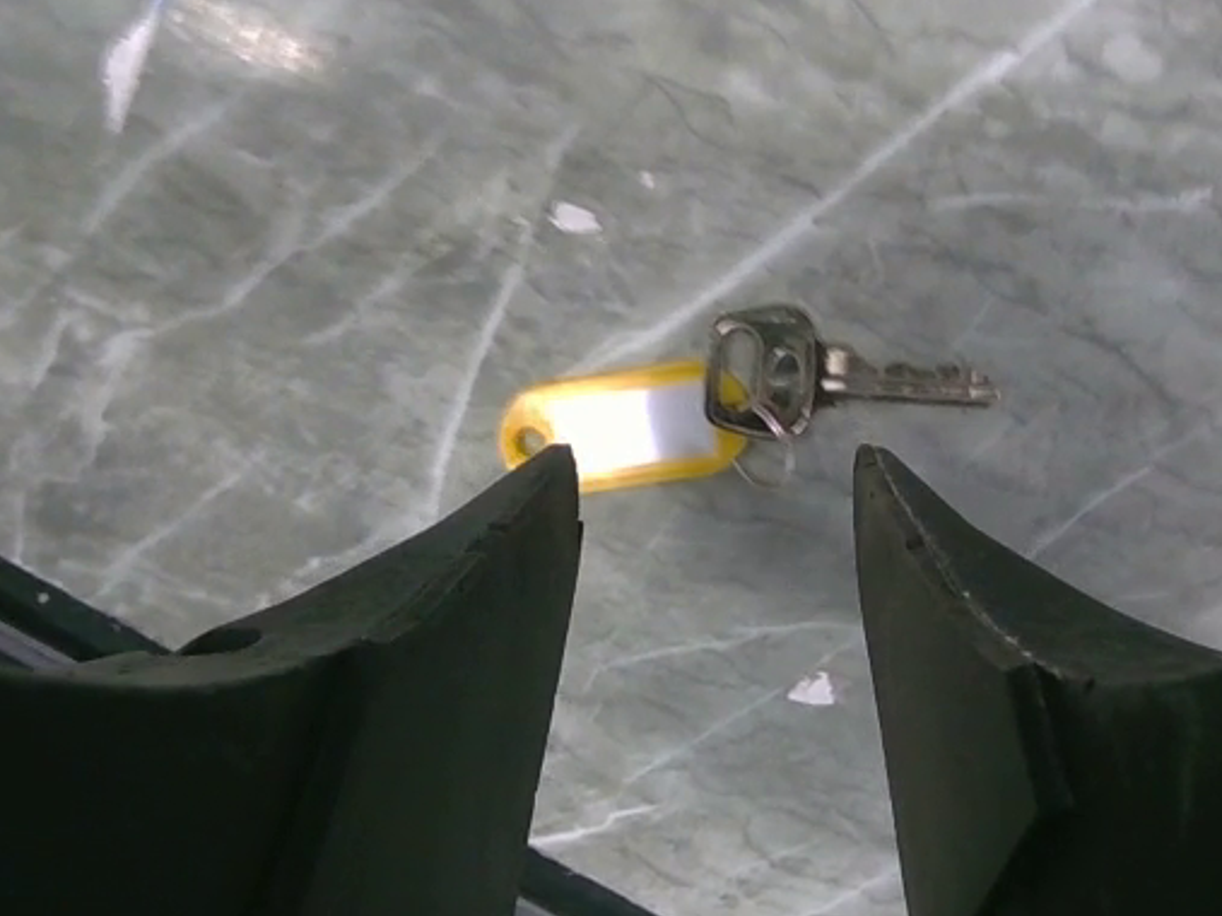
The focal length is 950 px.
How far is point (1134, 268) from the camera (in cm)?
16.4
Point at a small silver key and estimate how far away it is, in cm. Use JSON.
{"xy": [772, 370], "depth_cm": 17.6}
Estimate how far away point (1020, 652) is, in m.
0.071
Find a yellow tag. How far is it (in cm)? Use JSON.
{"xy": [635, 427], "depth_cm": 18.2}
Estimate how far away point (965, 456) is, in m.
0.177
